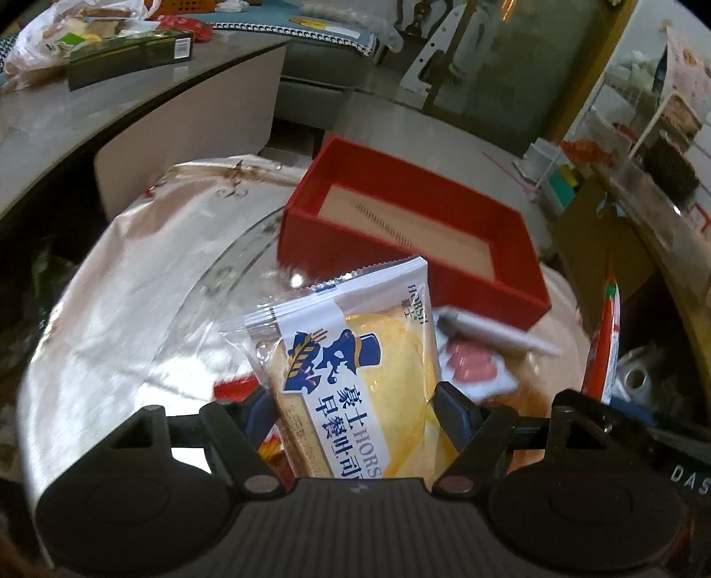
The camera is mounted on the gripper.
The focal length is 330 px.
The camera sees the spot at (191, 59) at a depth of 0.335 m.
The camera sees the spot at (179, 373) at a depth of 0.231 m.
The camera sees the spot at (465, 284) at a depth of 0.302 m.
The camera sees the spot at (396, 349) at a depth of 0.137 m.
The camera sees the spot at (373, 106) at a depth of 1.459 m.
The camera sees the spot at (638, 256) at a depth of 0.553 m.
